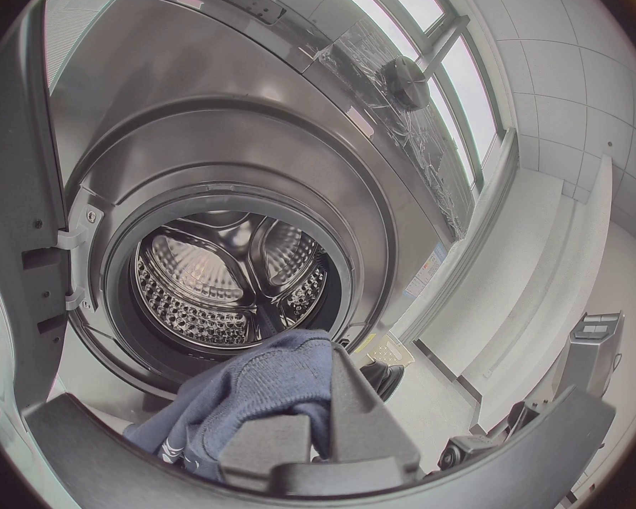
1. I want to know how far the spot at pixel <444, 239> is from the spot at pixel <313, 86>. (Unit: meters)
Roughly 0.303 m.
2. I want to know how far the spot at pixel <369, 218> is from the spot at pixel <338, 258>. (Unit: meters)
Roughly 0.059 m.
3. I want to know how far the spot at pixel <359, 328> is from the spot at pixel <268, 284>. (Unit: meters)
Roughly 0.328 m.
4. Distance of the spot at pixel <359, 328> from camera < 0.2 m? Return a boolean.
False
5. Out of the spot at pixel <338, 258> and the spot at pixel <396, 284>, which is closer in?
Looks like the spot at pixel <338, 258>.
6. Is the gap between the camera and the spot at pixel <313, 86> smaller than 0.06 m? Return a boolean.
False
